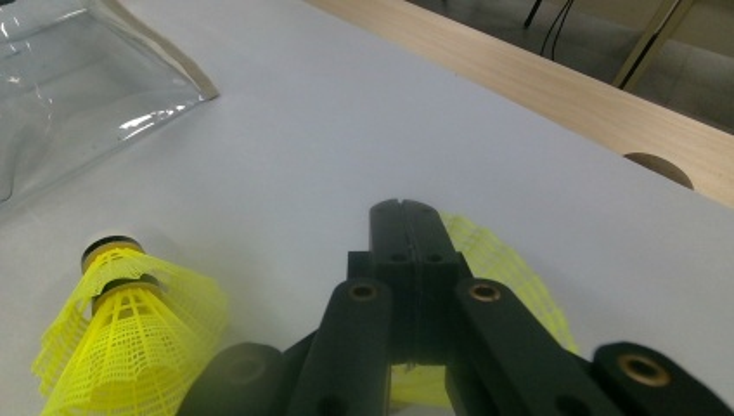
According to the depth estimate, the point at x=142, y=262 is 0.164 metres from the camera.
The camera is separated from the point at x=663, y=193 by 0.222 metres.
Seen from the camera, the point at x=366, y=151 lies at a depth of 0.245 metres.
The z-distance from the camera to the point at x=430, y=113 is 0.265 metres.
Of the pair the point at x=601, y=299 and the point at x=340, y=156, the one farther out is the point at x=340, y=156.
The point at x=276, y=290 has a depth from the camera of 0.189 metres.
